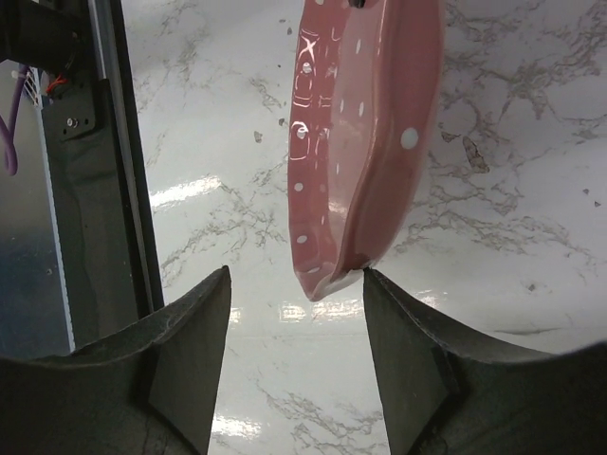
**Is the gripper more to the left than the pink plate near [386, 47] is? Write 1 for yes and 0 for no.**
1

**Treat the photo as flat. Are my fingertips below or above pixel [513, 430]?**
above

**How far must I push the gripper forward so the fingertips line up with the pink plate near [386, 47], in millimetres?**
31

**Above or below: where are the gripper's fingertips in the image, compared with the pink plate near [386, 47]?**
below

